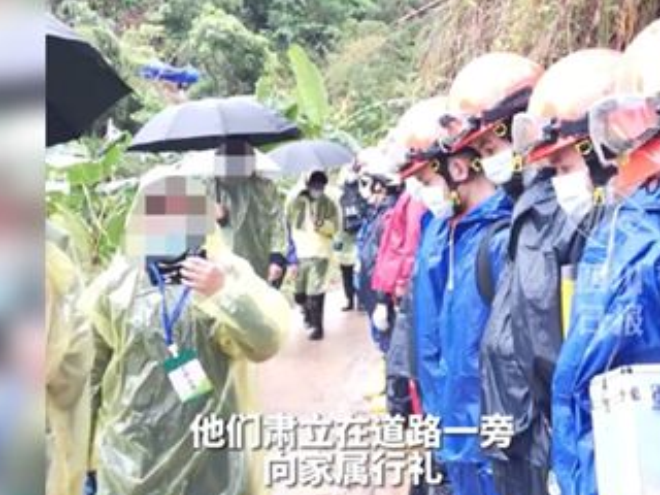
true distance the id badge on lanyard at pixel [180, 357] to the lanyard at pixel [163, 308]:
13 cm
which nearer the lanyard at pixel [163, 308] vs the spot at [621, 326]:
the spot at [621, 326]
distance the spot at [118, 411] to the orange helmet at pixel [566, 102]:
139 cm
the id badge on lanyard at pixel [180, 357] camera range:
438 cm
